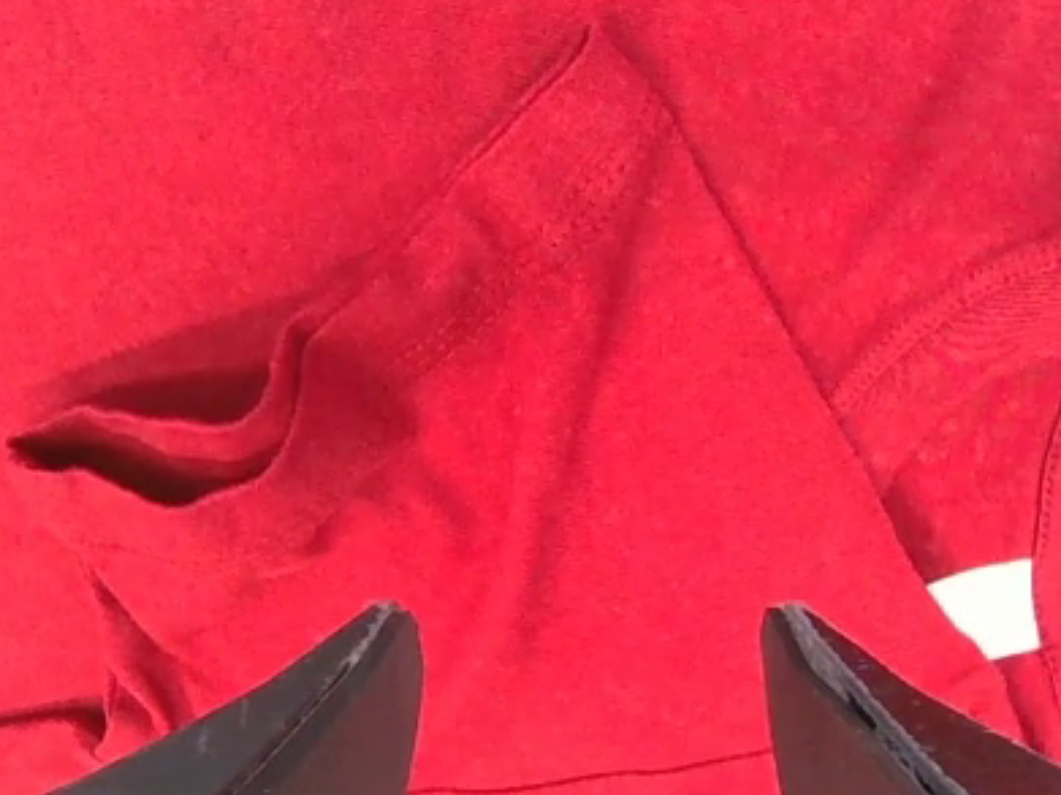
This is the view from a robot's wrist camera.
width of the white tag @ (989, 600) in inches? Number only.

0.8

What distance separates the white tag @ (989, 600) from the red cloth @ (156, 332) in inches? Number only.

7.9

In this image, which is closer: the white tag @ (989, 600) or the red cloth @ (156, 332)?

red cloth

